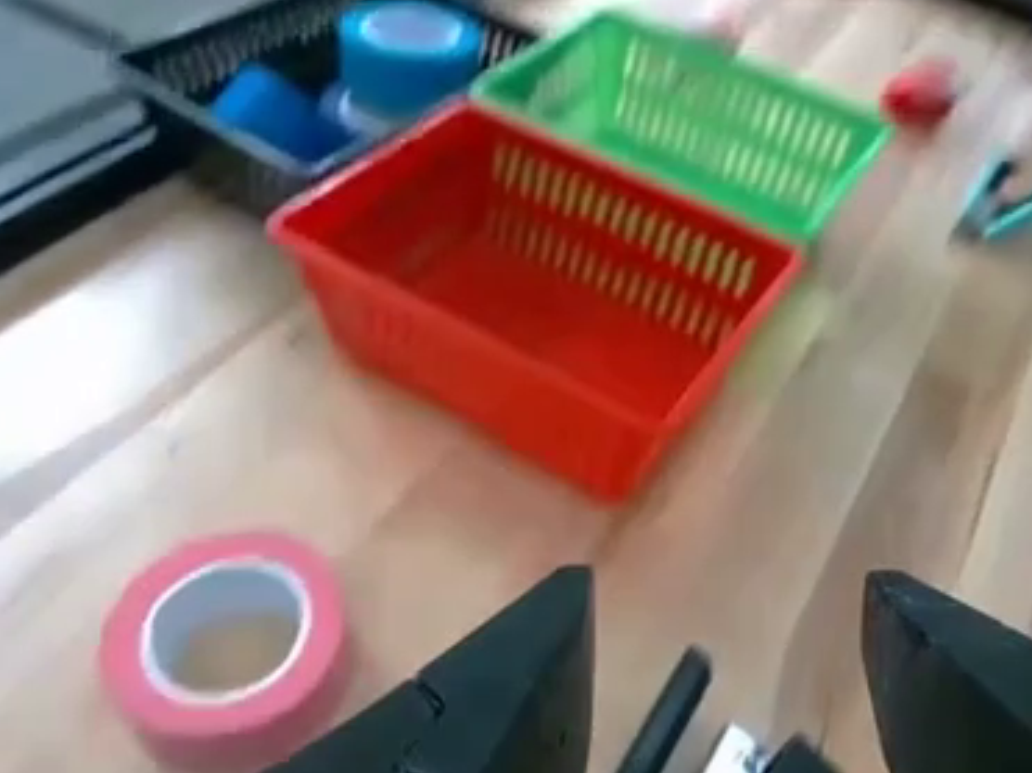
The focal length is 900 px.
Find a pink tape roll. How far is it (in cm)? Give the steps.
Position in the image: (251, 574)
Opposite edges: (205, 542), (242, 764)
Size in the image = sqrt((242 - 205)^2 + (764 - 542)^2) = 225 px
True size: about 6.3 cm
Distance from the camera = focal length * true size / size in the image = 900 * 6.3 / 225 = 25.2 cm
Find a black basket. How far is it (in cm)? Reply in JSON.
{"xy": [276, 34], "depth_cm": 40.4}
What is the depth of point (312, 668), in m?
0.237
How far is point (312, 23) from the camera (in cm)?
41.7
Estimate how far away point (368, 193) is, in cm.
32.7
